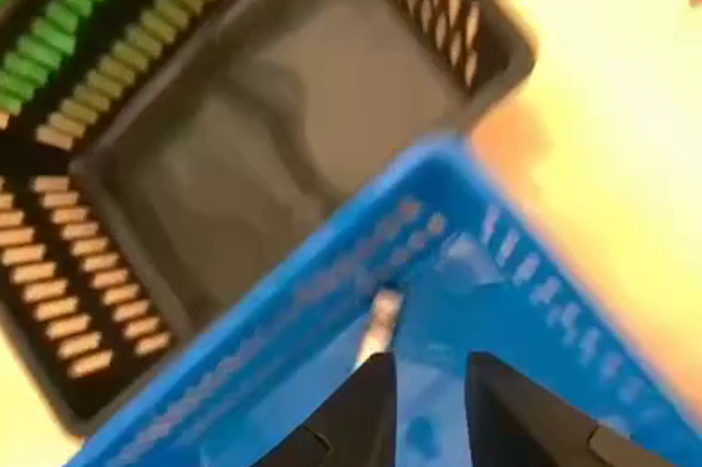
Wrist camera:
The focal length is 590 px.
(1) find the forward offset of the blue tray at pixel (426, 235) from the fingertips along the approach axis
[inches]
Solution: Something like 2.4in.
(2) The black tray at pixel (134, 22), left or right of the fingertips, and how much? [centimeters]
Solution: It's 8.8cm to the left.
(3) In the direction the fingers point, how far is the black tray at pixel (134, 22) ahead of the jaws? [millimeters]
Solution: It's 104mm.
